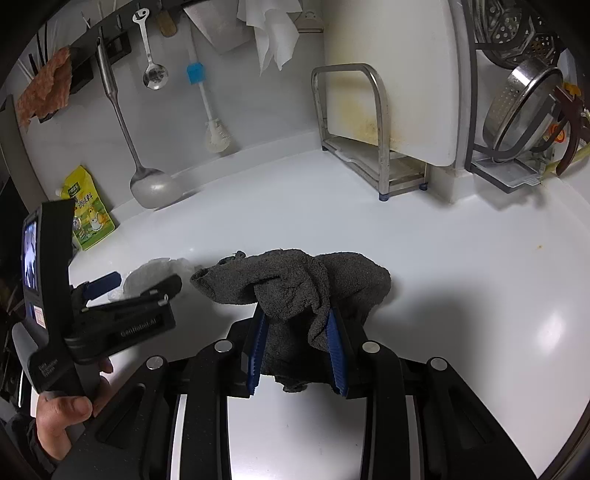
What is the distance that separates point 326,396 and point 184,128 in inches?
17.52

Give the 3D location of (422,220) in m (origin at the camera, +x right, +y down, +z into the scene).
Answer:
(0.145, -0.037, 0.231)

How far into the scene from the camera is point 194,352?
17.0 cm

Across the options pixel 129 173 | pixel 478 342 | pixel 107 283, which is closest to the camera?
pixel 478 342

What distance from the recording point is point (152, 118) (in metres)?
0.298

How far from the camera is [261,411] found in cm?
12.9

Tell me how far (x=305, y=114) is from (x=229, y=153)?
0.165 meters

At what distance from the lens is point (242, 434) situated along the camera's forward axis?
4.61 inches

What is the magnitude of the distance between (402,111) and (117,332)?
29.4 centimetres

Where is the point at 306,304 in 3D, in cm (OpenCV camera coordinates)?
(0.5, 2.4, 10.3)

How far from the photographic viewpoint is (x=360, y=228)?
24.1cm

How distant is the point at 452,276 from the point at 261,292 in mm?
174

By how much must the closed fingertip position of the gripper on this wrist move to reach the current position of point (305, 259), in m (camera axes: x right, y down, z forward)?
(0.003, -0.033, -0.019)

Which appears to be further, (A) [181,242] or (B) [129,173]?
(B) [129,173]

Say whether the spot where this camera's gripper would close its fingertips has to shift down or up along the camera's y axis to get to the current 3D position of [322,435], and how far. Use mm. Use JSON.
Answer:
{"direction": "down", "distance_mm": 82}

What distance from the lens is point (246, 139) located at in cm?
38.6

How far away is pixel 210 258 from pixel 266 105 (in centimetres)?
29.6

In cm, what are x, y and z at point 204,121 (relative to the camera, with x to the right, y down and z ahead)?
(-16.7, -23.7, 33.8)

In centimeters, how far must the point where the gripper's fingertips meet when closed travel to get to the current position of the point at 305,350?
2.4

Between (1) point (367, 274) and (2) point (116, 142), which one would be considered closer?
(1) point (367, 274)

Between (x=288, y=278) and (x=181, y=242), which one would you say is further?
(x=181, y=242)

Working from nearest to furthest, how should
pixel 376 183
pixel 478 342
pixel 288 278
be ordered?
pixel 288 278 → pixel 478 342 → pixel 376 183

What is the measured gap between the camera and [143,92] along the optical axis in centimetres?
25.6

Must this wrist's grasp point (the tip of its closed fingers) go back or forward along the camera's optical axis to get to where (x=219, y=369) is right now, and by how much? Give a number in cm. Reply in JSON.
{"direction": "back", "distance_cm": 6.4}

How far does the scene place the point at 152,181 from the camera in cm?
31.6

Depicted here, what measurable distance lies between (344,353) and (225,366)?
4.2cm

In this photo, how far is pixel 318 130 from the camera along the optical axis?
0.404 meters
